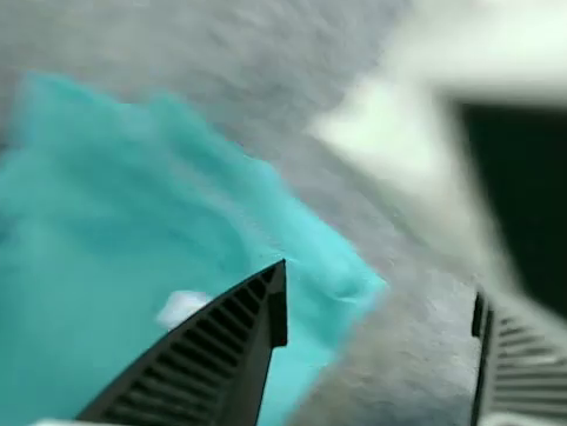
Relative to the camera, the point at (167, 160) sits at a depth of 0.23 metres.
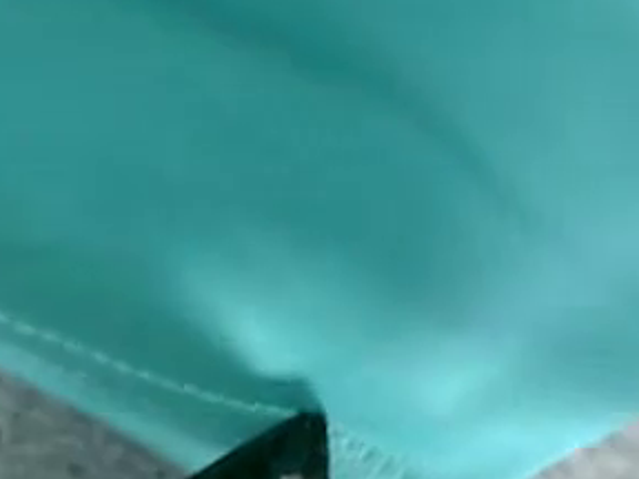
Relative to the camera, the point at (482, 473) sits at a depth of 0.13 metres.
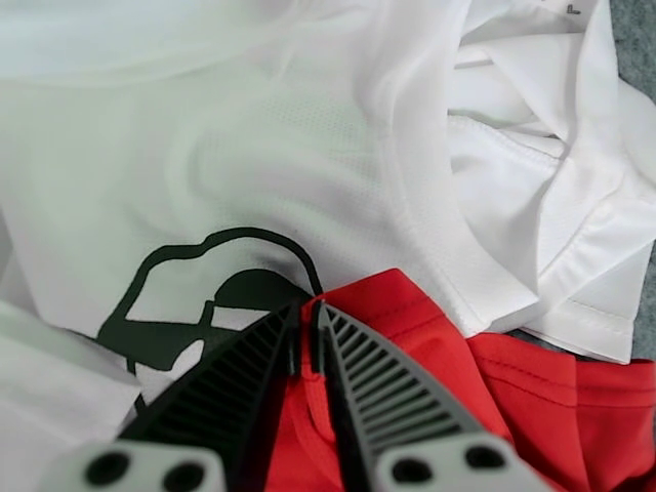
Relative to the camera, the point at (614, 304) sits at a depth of 0.17 metres.
